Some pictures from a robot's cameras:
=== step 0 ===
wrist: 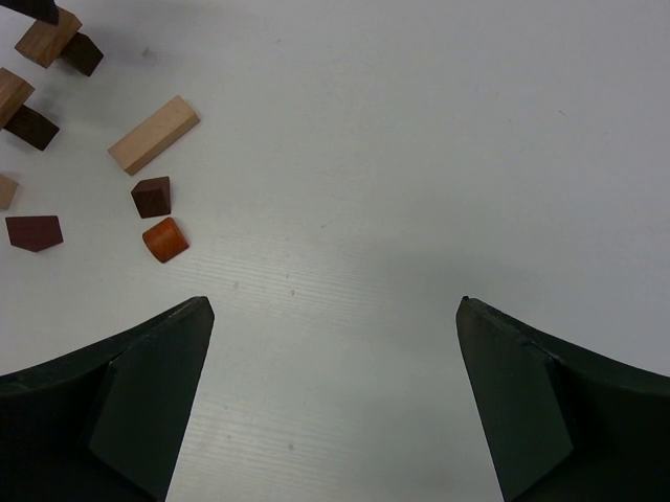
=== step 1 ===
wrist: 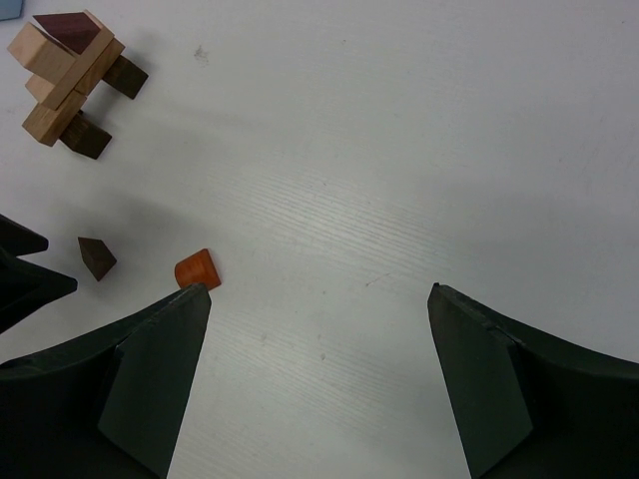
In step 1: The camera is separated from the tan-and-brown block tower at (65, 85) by 35 cm.
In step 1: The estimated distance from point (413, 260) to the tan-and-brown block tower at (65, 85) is 34 cm.
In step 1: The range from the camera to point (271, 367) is 32 cm.
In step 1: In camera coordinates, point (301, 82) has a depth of 35 cm.
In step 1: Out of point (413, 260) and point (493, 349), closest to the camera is point (493, 349).
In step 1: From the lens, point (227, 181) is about 36 cm away.
